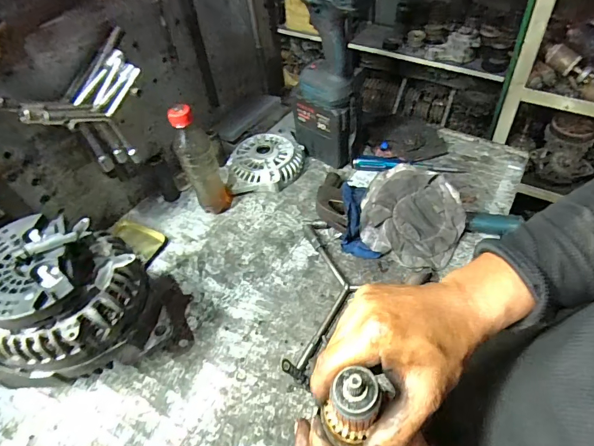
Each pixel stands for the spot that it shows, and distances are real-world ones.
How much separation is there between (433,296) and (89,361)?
1.185 feet

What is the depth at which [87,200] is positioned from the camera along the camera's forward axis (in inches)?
25.80

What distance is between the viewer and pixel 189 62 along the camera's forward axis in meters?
0.696

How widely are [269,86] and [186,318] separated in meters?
0.532

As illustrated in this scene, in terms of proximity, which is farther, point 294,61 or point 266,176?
point 294,61

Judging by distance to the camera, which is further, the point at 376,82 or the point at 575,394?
the point at 376,82

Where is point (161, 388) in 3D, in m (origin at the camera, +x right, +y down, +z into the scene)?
(-0.164, 0.206, 0.496)

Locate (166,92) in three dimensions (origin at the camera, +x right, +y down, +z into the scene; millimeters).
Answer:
(-215, -219, 684)

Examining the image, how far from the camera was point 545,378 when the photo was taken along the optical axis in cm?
24.9

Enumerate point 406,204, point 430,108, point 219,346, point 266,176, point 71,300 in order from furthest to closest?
point 430,108, point 266,176, point 406,204, point 219,346, point 71,300

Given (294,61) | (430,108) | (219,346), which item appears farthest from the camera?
(294,61)

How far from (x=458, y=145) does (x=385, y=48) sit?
2.702 ft

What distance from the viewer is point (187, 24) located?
658 millimetres

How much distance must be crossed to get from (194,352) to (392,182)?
1.247 ft

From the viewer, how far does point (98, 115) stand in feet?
1.649

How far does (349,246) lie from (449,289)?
311mm

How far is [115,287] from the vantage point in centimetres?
42.8

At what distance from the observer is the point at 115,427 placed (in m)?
0.475

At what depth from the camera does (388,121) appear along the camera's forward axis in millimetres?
784

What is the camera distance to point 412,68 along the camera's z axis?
56.18 inches

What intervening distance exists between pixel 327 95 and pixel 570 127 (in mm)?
1029

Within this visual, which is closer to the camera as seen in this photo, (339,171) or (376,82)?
(339,171)

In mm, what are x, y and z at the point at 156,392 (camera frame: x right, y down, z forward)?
(-169, 210, 493)
